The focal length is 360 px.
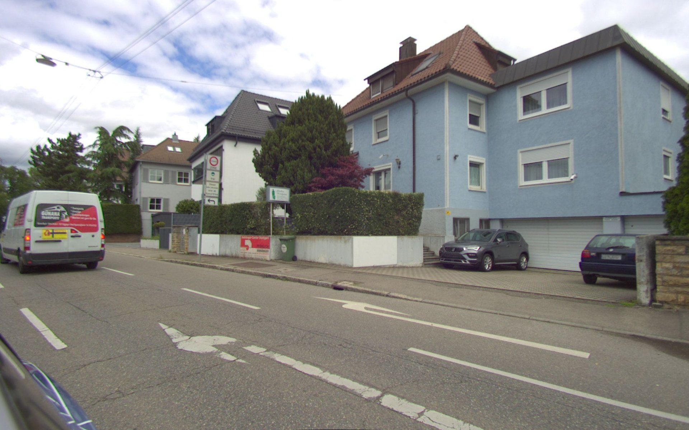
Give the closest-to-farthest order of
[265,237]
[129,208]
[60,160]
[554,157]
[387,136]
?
1. [265,237]
2. [554,157]
3. [387,136]
4. [129,208]
5. [60,160]

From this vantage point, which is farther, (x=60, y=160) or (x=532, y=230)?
(x=60, y=160)

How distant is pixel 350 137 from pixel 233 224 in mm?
6626

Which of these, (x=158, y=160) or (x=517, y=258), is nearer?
(x=517, y=258)

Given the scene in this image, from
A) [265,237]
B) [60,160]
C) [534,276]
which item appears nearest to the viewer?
[534,276]

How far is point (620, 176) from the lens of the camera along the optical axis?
40.7 feet

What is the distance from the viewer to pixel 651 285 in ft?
25.4

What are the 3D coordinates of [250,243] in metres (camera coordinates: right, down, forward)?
(-3.59, 1.16, 14.47)

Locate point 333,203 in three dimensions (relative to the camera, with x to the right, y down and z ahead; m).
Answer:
(-0.18, -0.36, 12.46)

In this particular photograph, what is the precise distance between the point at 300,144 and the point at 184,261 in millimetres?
6344

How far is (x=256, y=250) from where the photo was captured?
14184 mm

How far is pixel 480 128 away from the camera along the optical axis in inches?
643

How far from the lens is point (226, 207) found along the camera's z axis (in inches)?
604

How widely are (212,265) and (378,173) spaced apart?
34.3 ft

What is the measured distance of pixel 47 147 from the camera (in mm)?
43182

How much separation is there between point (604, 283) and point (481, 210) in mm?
8493

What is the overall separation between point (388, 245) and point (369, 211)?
1.46m

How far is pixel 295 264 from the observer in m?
11.2

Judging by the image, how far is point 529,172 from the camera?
607 inches

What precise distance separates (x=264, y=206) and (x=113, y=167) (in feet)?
98.2

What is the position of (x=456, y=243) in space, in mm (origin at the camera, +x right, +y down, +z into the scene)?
(4276, 1048, 13019)

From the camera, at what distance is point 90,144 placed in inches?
1517
